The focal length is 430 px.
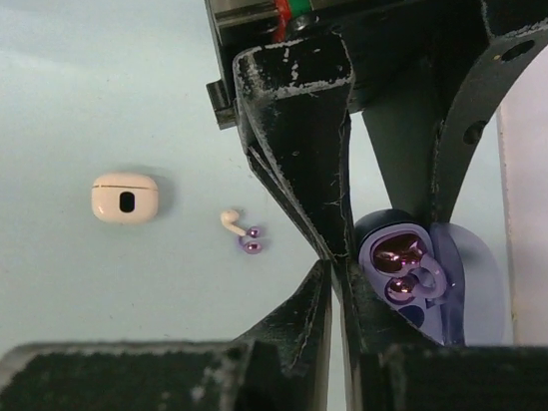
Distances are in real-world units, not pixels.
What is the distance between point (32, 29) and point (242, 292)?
30.6cm

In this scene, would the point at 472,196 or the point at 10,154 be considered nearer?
the point at 10,154

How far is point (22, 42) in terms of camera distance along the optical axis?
41.5cm

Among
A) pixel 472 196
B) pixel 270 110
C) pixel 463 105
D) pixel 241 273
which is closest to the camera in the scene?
pixel 270 110

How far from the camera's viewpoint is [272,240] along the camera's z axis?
1.525 feet

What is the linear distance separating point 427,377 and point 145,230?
16.11 inches

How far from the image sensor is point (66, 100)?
419 mm

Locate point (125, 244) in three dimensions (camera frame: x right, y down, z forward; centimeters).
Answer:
(-13.2, 3.6, 41.0)

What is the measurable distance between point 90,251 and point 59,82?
0.156 m

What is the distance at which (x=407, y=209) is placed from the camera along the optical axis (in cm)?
15.9

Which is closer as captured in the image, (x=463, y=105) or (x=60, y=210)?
(x=463, y=105)

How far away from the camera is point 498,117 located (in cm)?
67.5

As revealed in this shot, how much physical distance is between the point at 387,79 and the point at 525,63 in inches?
1.84

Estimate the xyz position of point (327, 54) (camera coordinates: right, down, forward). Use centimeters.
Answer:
(1.1, -2.9, 8.3)

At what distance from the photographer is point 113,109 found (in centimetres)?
43.2

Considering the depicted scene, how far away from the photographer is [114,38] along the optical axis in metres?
0.447

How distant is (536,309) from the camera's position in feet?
1.901

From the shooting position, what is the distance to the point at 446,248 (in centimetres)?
14.2

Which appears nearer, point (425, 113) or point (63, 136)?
point (425, 113)

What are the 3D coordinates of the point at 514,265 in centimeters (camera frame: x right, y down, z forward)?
(37.5, 9.4, 62.2)

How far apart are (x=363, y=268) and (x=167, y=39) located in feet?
1.322

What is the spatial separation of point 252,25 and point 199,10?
44.1cm

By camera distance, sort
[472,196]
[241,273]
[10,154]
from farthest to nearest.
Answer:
1. [472,196]
2. [241,273]
3. [10,154]
